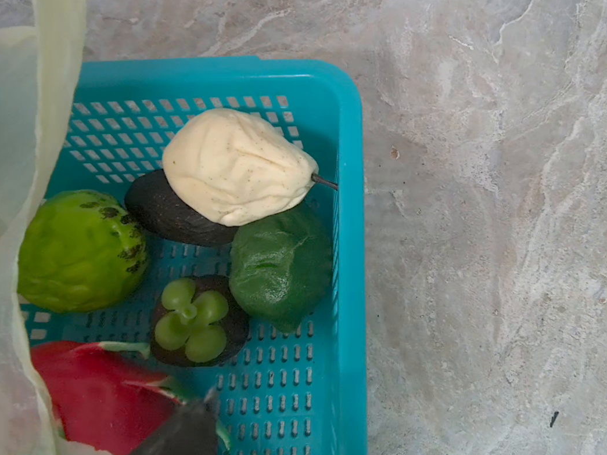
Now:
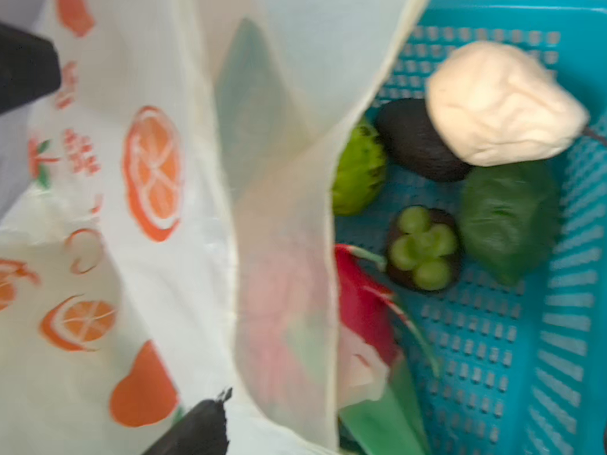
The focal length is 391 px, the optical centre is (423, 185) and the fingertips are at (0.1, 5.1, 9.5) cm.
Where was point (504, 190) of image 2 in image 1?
[264, 244]
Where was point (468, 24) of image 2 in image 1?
[200, 95]
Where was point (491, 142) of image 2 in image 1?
[234, 203]
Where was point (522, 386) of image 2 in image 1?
[323, 424]
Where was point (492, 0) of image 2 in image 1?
[218, 72]
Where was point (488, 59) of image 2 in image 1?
[211, 129]
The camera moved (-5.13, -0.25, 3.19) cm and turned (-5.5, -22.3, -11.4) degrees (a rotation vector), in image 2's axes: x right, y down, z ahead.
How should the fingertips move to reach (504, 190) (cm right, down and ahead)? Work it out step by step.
Same point in image 1: (264, 244)
Lens distortion: small
With the camera's turn undone = (264, 244) rotated by (5.5, 22.3, 11.4) degrees = (420, 187)
Shift in x = 420 - 504 = -84 px
Pixels from centre = 420 - 423 = -3 px
Depth = (focal length * move right - pixels from centre * move ahead) / shift = (391 * (-5.13) - (-3) * 3.19) / (-84) = (-2005.83 - (-9.57)) / (-84) = -1996.26 / (-84) = 23.8 cm
Right of the camera = (x - centre x) * depth / focal length = (504 - 423) * 23.8 / 391 = 4.9 cm
Down from the camera = (y - centre y) * depth / focal length = (190 - 185) * 23.8 / 391 = 0.3 cm
Offset = (right, down, depth) - fingertips = (4.9, 0.3, 23.8) - (0.1, 5.1, 9.5) = (4.8, -4.8, 14.3) cm
Is that point where the fingertips would close? no
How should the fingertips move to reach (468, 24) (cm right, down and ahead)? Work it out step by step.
Same point in image 1: (200, 95)
Lens distortion: small
With the camera's turn undone = (200, 95) rotated by (5.5, 22.3, 11.4) degrees = (391, 43)
Shift in x = 391 - 468 = -77 px
Pixels from centre = 391 - 423 = -32 px
Depth = (focal length * move right - pixels from centre * move ahead) / shift = (391 * (-5.13) - (-32) * 3.19) / (-77) = (-2005.83 - (-102.08)) / (-77) = -1903.75 / (-77) = 24.7 cm
Right of the camera: about 2.9 cm
Down from the camera: about -9.6 cm
Offset = (right, down, depth) - fingertips = (2.9, -9.6, 24.7) - (0.1, 5.1, 9.5) = (2.8, -14.7, 15.2) cm
Is that point where the fingertips would close? no
